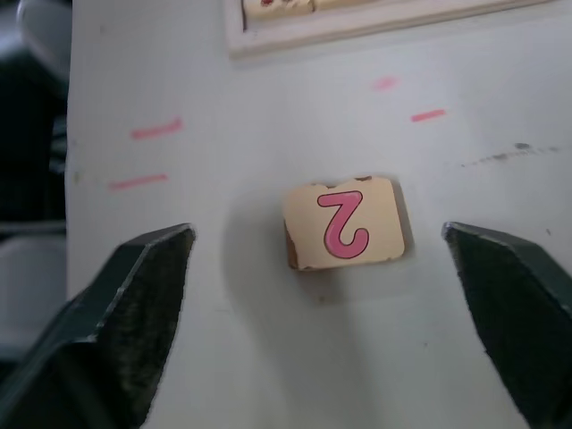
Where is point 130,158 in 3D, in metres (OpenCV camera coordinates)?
(-0.058, -0.020, 0.130)

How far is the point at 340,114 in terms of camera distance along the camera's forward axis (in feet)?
0.40

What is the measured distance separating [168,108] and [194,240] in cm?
5.9

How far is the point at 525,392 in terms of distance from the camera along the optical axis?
0.224 feet

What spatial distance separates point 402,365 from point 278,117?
90 mm

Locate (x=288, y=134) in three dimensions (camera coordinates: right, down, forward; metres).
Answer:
(0.001, -0.028, 0.124)

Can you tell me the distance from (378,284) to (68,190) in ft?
0.38

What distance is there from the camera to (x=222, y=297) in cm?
11.0

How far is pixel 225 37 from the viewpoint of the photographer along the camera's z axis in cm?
14.0

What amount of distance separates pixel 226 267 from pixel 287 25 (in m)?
0.09

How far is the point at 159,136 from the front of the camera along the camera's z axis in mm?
131

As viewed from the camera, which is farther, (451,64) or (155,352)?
(451,64)

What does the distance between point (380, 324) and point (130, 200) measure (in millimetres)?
94

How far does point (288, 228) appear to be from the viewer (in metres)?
0.11

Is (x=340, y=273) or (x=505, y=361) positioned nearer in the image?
(x=505, y=361)

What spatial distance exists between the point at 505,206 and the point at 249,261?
0.08m

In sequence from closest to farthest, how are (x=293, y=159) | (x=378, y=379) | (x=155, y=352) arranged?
(x=155, y=352), (x=378, y=379), (x=293, y=159)

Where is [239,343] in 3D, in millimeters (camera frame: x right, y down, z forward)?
(-14, 39, 105)

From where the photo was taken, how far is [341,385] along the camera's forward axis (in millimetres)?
98

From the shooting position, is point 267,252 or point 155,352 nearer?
point 155,352

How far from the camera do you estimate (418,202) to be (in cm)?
11.0

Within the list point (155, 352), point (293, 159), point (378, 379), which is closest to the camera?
point (155, 352)

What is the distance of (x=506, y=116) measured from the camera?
4.50 inches
